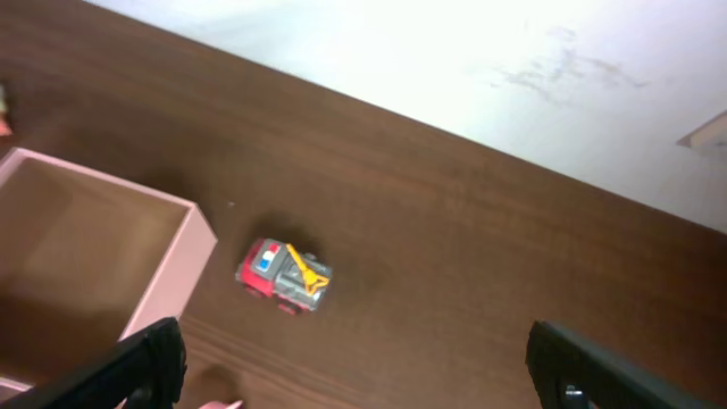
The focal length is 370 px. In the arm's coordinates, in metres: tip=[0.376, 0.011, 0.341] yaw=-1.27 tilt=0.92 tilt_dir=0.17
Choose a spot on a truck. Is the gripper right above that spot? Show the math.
Truck: at (281, 274)
Going straight down, the gripper lands at: (307, 379)
Gap right in the picture ≈ -0.037 m
Gap up in the picture ≈ 0.097 m
Picture right, in the arm's axes = (cos(yaw), sin(yaw)) = (cos(-1.27), sin(-1.27)) = (0.296, -0.955)
Picture up, in the arm's axes = (-sin(yaw), cos(yaw)) = (0.955, 0.296)
Move = gap right * picture right + gap up * picture up = -0.037 * (0.296, -0.955) + 0.097 * (0.955, 0.296) = (0.082, 0.064) m
Goal = tip + move = (0.376, 0.011) + (0.082, 0.064) = (0.458, 0.075) m
Length of the move = sqrt(0.082^2 + 0.064^2) = 0.104 m
Lined up (within 0.02 m)? 0.104 >= 0.02, so no
